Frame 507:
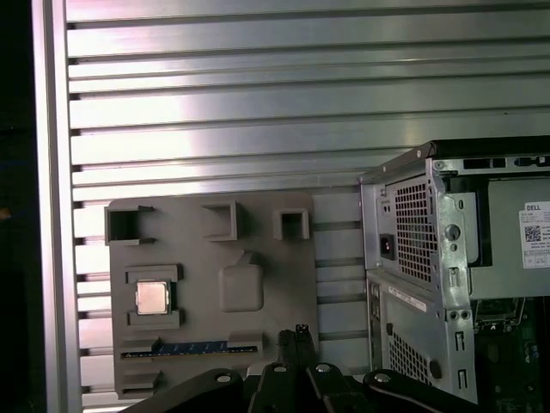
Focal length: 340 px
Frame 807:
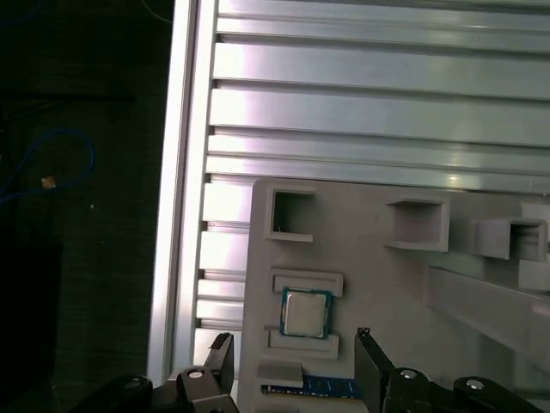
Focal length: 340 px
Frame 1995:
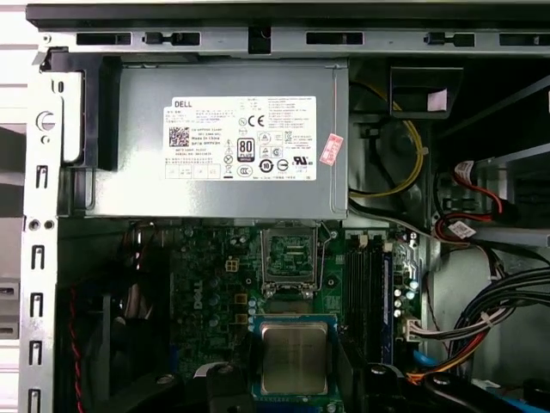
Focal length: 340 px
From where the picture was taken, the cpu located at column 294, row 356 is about 15.1 centimetres away.
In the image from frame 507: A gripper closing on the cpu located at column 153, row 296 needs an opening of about 3.3 centimetres.
